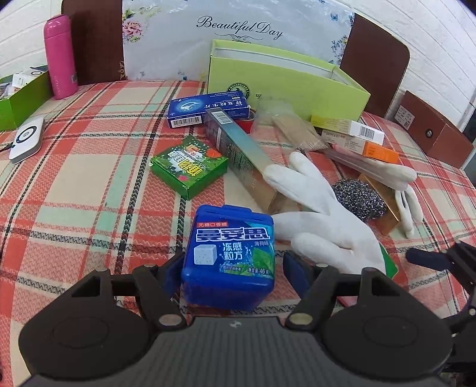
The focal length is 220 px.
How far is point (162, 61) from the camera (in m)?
0.384
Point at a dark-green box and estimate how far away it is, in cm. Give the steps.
Position in the image: (189, 165)
Edge pixels: (165, 183), (211, 147)
Span in the image = √((211 - 165)² + (183 - 147)²) = 58 px
True span ≈ 6.3 cm
Distance = focal length · true span / span in the image = 220 · 6.3 / 58 = 23.9 cm
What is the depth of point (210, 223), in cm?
13.3
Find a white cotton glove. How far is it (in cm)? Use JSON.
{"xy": [329, 235], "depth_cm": 16.1}
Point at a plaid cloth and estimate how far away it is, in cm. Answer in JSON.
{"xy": [81, 206], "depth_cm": 18.6}
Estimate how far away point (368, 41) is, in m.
0.345
